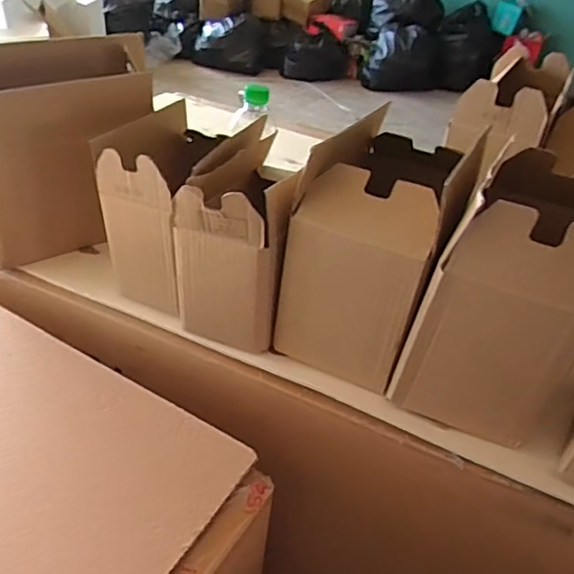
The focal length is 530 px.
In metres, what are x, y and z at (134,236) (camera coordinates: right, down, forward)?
(-0.167, -0.055, 0.579)

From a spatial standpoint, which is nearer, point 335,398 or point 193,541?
point 193,541

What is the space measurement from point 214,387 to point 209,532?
19.7 cm

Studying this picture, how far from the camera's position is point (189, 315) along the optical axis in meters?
0.578

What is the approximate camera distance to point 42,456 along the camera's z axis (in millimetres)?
453

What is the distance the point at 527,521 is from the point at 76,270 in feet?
1.929

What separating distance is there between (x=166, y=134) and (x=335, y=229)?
11.85 inches

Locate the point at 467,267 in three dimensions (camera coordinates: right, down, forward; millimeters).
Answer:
(145, -15, 436)

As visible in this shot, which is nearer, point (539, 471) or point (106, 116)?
point (539, 471)

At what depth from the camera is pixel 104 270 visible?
2.212ft

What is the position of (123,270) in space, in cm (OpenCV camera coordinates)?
(-19.1, -1.8, 61.3)

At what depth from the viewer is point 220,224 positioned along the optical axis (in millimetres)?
498

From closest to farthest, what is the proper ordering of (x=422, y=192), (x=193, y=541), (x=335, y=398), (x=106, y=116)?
(x=193, y=541)
(x=422, y=192)
(x=335, y=398)
(x=106, y=116)

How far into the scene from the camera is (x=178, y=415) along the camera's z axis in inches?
19.24

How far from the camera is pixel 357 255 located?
497 mm

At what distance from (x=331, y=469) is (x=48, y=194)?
1.541 feet

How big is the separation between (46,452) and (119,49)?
51.3cm

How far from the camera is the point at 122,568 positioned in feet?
1.255

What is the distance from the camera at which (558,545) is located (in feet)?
1.664

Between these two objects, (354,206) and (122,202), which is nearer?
(354,206)

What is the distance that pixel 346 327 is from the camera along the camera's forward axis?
0.530 m

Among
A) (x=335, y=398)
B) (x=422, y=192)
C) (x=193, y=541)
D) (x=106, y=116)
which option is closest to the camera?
(x=193, y=541)

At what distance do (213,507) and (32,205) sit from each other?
0.433 m
